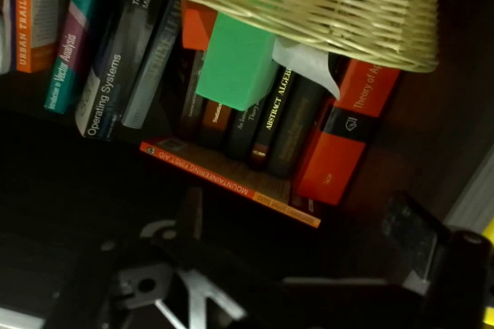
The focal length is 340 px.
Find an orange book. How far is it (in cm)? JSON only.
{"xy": [342, 128], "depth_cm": 34.5}
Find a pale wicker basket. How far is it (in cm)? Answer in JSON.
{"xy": [377, 31], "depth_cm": 18.8}
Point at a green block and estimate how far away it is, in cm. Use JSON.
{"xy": [238, 71], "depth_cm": 22.7}
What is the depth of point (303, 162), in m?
0.373
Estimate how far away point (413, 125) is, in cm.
28.4
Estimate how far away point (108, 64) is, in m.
0.348
